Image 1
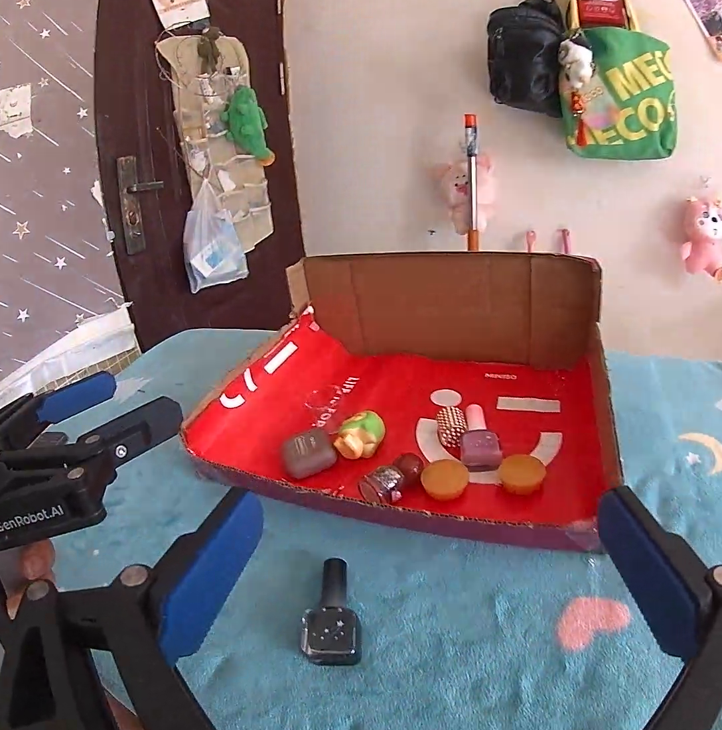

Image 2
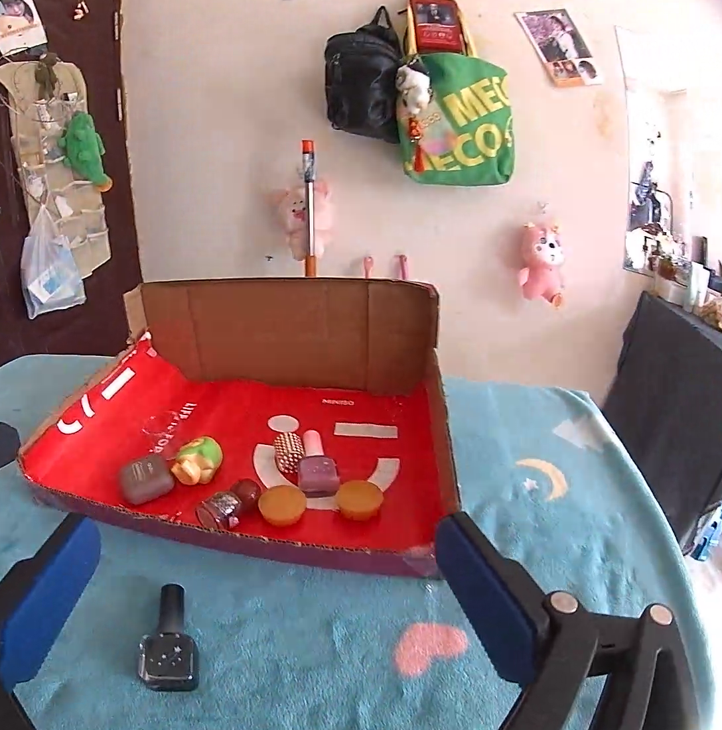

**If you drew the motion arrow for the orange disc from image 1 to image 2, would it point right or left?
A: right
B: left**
B

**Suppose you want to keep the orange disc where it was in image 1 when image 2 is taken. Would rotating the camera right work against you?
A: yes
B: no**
A

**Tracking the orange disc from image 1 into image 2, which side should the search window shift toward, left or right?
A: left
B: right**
A

